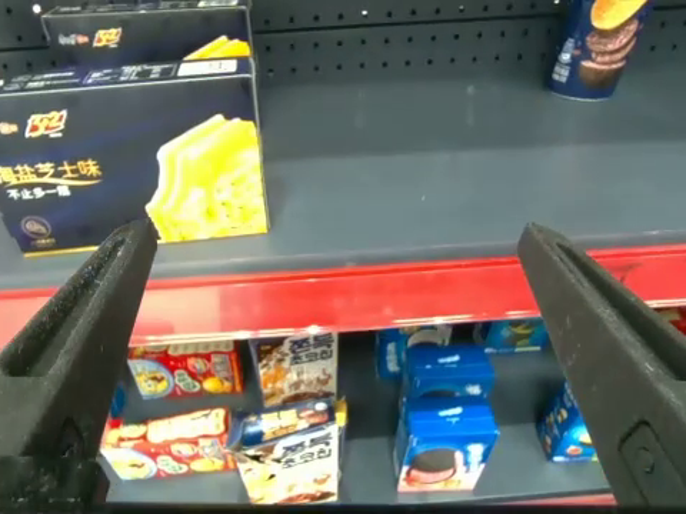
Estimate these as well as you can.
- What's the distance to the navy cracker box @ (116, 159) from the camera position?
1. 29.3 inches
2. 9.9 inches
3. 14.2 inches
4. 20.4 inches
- 2. 9.9 inches
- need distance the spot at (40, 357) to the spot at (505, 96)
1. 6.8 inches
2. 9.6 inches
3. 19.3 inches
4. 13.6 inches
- 3. 19.3 inches
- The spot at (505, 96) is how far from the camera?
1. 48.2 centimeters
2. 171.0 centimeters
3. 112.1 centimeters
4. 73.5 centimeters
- 1. 48.2 centimeters
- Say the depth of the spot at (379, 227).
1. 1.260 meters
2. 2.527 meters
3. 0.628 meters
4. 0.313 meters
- 4. 0.313 meters
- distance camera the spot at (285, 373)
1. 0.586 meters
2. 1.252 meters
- 1. 0.586 meters
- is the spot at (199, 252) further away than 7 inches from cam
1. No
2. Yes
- 2. Yes
